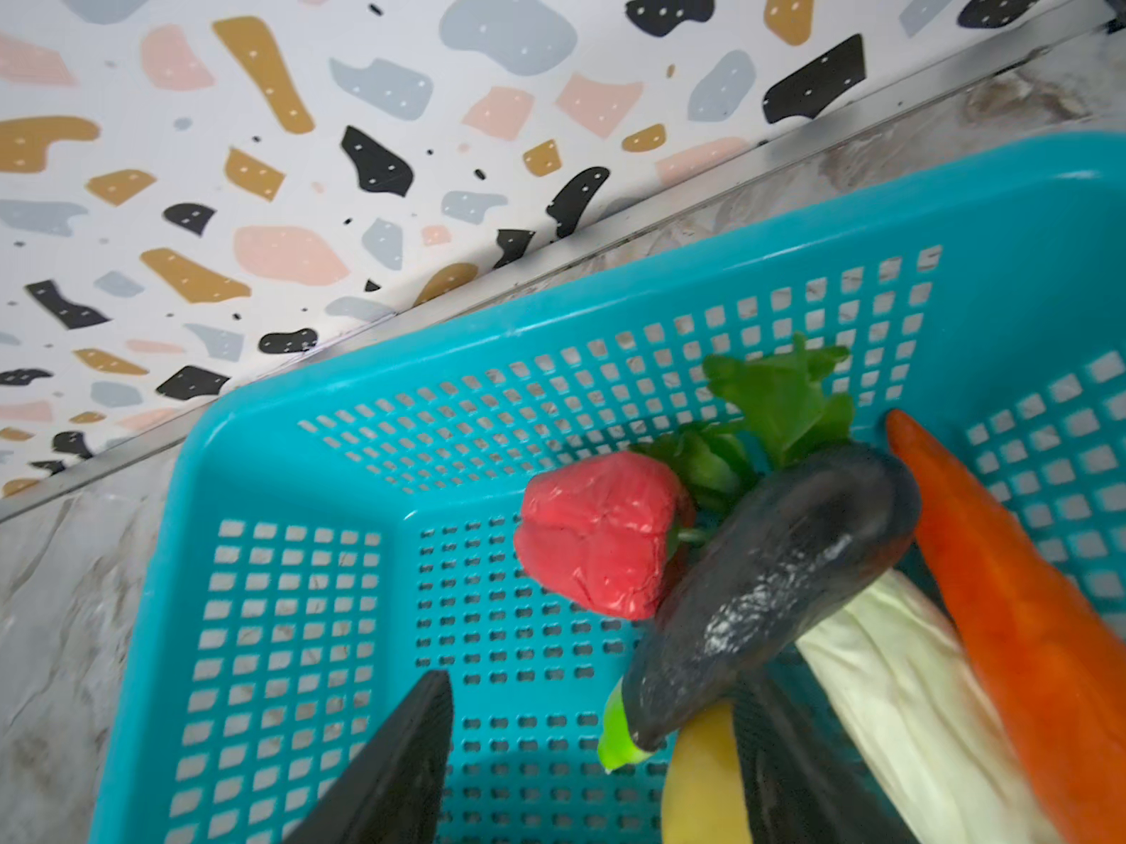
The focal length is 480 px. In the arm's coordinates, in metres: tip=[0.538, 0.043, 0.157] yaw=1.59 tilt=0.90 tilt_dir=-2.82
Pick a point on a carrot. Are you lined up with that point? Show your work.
Carrot: pixel (1064, 628)
Where the gripper would land, going straight down: (666, 665)
Gap right in the image ≈ 0.109 m
Gap up in the image ≈ 0.010 m
Image right, in the arm's axes = (cos(yaw), sin(yaw)) = (cos(1.59), sin(1.59)) = (-0.019, 1.000)
Image up, in the arm's axes = (-sin(yaw), cos(yaw)) = (-1.000, -0.019)
Move = gap right * image right + gap up * image up = 0.109 * (-0.019, 1.000) + 0.010 * (-1.000, -0.019) = (-0.012, 0.109) m
Target = tip + move = (0.538, 0.043) + (-0.012, 0.109) = (0.526, 0.152) m
Length of the move = sqrt((-0.012)^2 + 0.109^2) = 0.110 m
Lined up (within 0.02 m)? 0.110 >= 0.02, so no
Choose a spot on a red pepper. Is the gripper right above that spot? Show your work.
Red pepper: pixel (599, 532)
Where the gripper would land, going straight down: (666, 665)
Gap right in the image ≈ -0.025 m
Gap up in the image ≈ 0.042 m
Image right, in the arm's axes = (cos(yaw), sin(yaw)) = (cos(1.59), sin(1.59)) = (-0.019, 1.000)
Image up, in the arm's axes = (-sin(yaw), cos(yaw)) = (-1.000, -0.019)
Move = gap right * image right + gap up * image up = -0.025 * (-0.019, 1.000) + 0.042 * (-1.000, -0.019) = (-0.042, -0.026) m
Target = tip + move = (0.538, 0.043) + (-0.042, -0.026) = (0.496, 0.017) m
Length of the move = sqrt((-0.042)^2 + (-0.026)^2) = 0.049 m
Lined up (within 0.02 m)? 0.049 >= 0.02, so no
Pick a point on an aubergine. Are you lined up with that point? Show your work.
Aubergine: pixel (770, 584)
Where the gripper would land, going straight down: (666, 665)
Gap right in the image ≈ 0.035 m
Gap up in the image ≈ 0.021 m
Image right, in the arm's axes = (cos(yaw), sin(yaw)) = (cos(1.59), sin(1.59)) = (-0.019, 1.000)
Image up, in the arm's axes = (-sin(yaw), cos(yaw)) = (-1.000, -0.019)
Move = gap right * image right + gap up * image up = 0.035 * (-0.019, 1.000) + 0.021 * (-1.000, -0.019) = (-0.022, 0.035) m
Target = tip + move = (0.538, 0.043) + (-0.022, 0.035) = (0.516, 0.078) m
Length of the move = sqrt((-0.022)^2 + 0.035^2) = 0.041 m
Lined up (within 0.02 m)? 0.041 >= 0.02, so no
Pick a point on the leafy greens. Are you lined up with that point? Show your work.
Leafy greens: pixel (779, 396)
Where the gripper would land, going straight down: (666, 665)
Gap right in the image ≈ 0.047 m
Gap up in the image ≈ 0.082 m
Image right, in the arm's axes = (cos(yaw), sin(yaw)) = (cos(1.59), sin(1.59)) = (-0.019, 1.000)
Image up, in the arm's axes = (-sin(yaw), cos(yaw)) = (-1.000, -0.019)
Move = gap right * image right + gap up * image up = 0.047 * (-0.019, 1.000) + 0.082 * (-1.000, -0.019) = (-0.083, 0.045) m
Target = tip + move = (0.538, 0.043) + (-0.083, 0.045) = (0.455, 0.088) m
Length of the move = sqrt((-0.083)^2 + 0.045^2) = 0.094 m
Lined up (within 0.02 m)? 0.094 >= 0.02, so no
